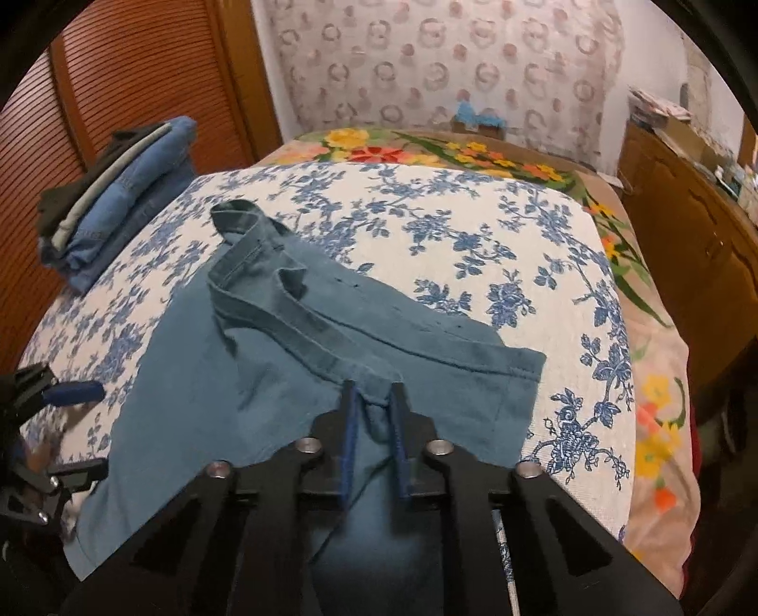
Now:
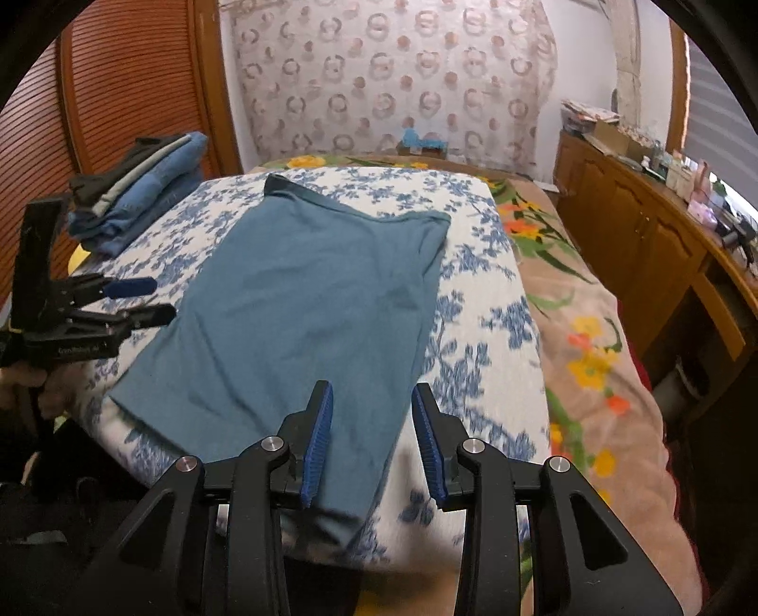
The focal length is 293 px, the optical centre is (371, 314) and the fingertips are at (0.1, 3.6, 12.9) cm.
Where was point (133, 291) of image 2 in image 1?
[75, 398]
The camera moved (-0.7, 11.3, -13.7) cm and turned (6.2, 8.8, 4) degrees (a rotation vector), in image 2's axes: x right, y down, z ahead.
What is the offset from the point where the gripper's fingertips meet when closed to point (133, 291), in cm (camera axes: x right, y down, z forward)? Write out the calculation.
Same point in image 1: (75, 398)
Lens distortion: too large to triangulate
Depth ≈ 21.2 cm
Right of the camera ≈ -23.0 cm
Down from the camera ≈ -2.2 cm
Offset = (right, down, depth) - fingertips = (-23.0, -2.2, 21.2) - (0.1, 3.6, 12.9) = (-23.1, -5.8, 8.3) cm
Between the fingers? no
